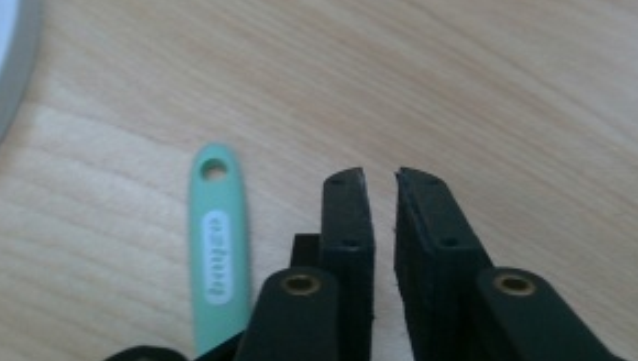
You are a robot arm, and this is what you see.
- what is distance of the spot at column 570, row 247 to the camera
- 136 mm
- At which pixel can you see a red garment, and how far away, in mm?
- no red garment visible
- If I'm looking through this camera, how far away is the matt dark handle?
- no matt dark handle in view
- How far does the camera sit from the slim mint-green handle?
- 129 mm
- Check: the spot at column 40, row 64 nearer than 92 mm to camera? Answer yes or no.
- no
